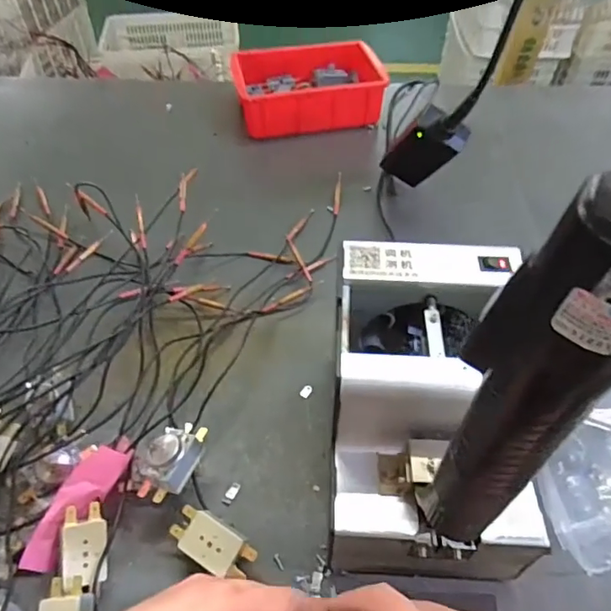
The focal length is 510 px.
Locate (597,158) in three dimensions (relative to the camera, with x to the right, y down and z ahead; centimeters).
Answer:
(43.2, -21.7, 75.6)

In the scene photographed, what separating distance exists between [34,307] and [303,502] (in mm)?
322

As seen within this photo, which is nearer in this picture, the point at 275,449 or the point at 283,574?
the point at 283,574

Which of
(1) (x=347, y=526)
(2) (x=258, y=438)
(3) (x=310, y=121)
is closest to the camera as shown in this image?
(1) (x=347, y=526)

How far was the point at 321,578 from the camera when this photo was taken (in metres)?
0.347

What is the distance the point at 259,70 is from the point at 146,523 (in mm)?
619

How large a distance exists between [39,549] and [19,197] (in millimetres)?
441

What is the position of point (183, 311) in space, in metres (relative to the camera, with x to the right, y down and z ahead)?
(-0.123, 0.006, 0.511)

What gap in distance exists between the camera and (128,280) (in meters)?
0.472

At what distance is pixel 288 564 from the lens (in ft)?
1.164

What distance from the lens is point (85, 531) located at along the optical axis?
337mm

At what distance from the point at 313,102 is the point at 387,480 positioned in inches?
20.60

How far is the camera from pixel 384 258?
0.346 metres

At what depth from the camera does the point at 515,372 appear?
0.569ft

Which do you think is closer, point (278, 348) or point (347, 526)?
point (347, 526)

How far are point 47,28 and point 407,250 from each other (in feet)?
7.205

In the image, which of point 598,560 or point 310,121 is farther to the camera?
point 310,121

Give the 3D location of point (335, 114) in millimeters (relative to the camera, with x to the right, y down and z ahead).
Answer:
(40, -257, 688)

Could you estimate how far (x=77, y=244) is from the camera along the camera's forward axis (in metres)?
0.563

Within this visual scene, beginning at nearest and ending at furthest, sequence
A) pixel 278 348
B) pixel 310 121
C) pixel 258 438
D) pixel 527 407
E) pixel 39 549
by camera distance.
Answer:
pixel 527 407 < pixel 39 549 < pixel 258 438 < pixel 278 348 < pixel 310 121

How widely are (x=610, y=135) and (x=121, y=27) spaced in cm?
194.6

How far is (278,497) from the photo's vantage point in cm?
39.0

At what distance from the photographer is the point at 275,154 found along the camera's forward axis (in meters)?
0.704
